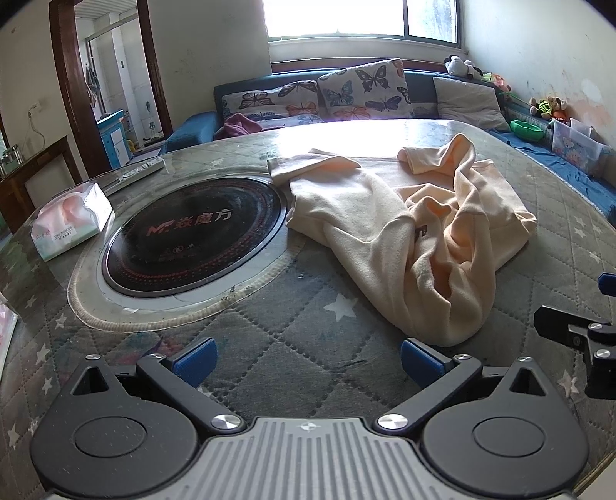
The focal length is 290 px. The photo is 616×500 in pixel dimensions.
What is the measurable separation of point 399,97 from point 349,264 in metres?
1.90

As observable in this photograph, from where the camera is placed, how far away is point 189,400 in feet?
0.23

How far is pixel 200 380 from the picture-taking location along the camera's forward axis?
0.389ft

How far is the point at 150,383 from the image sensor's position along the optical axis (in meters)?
0.08

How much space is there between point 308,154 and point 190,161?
10.06 inches

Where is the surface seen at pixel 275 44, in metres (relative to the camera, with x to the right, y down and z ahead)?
(-0.301, -1.968, 1.903)

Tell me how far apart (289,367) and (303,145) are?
406mm

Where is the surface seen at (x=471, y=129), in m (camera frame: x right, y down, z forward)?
(0.382, -0.335, 0.540)

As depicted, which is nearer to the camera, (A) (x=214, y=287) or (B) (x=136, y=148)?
(A) (x=214, y=287)

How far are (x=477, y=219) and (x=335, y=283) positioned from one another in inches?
4.76

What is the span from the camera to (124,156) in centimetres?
269.4

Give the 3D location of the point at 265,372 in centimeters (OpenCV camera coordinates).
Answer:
(-2.8, 6.4, 17.1)

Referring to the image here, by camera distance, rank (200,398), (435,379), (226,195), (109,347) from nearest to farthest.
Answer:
(200,398) < (435,379) < (109,347) < (226,195)

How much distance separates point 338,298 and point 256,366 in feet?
0.26

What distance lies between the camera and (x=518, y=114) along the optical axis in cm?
158.0

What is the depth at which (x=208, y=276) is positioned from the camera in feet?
0.81

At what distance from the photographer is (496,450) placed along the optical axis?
0.132 feet

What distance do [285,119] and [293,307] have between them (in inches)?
63.95

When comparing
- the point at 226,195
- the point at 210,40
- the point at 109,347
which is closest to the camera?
the point at 109,347

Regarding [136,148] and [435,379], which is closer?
[435,379]

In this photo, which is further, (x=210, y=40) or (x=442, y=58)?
(x=442, y=58)

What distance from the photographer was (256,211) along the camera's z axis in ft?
1.05

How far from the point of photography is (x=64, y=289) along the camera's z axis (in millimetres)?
247
